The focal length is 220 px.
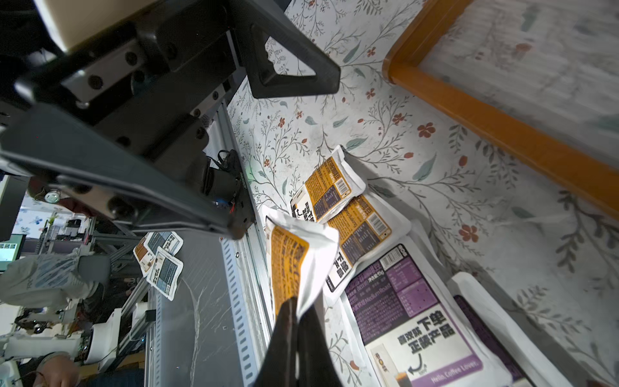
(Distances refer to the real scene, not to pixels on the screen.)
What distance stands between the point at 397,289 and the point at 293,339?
16.1 centimetres

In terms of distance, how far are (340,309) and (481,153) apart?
0.678 ft

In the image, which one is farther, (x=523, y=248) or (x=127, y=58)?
(x=523, y=248)

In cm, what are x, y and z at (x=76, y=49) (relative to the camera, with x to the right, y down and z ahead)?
(-8.4, -4.9, 8.1)

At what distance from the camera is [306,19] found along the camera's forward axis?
0.427 m

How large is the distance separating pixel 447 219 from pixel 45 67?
0.881 ft

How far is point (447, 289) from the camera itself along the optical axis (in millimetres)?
184

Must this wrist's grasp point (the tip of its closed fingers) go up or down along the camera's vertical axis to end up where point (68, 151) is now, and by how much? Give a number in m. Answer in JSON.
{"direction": "up", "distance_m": 0.061}

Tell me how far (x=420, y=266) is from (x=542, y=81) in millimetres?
171

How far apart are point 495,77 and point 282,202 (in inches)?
11.38

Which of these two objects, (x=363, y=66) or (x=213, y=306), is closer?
(x=363, y=66)

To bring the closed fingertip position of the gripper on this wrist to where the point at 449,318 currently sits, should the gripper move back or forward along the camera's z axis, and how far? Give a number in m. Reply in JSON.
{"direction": "forward", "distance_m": 0.068}

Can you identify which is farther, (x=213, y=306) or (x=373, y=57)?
(x=213, y=306)

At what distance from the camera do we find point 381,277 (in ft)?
0.694

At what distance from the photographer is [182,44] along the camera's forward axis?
10.1 cm

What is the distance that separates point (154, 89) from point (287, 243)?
0.095 meters

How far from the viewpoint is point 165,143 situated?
0.114 m

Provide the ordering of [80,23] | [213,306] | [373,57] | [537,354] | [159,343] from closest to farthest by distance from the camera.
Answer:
[80,23] < [537,354] < [373,57] < [213,306] < [159,343]

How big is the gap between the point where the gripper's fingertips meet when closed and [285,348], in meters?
0.033

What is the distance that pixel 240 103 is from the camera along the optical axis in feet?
1.814

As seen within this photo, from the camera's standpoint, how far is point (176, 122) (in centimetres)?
11.9

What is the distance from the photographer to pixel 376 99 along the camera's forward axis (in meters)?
0.279

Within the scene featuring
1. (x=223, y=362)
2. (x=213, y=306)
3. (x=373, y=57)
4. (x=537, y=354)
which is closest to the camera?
(x=537, y=354)

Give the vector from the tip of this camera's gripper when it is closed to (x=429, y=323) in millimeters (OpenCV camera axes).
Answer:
(102, 48, 76)

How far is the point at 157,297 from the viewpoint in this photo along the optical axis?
2.179 ft

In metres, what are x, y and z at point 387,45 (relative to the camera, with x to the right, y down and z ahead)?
(0.116, -0.177, 0.286)

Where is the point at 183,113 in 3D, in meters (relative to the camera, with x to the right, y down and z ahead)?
(-0.065, -0.040, 0.122)
